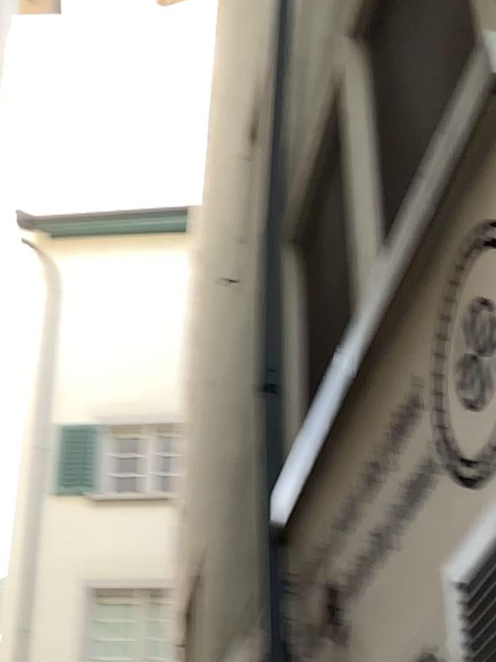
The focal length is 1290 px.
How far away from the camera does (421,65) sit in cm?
426

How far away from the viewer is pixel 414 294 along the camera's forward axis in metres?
3.95

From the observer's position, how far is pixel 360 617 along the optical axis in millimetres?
4348

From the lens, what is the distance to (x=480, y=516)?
3.22 meters

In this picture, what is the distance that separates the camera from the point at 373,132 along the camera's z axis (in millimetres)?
4823
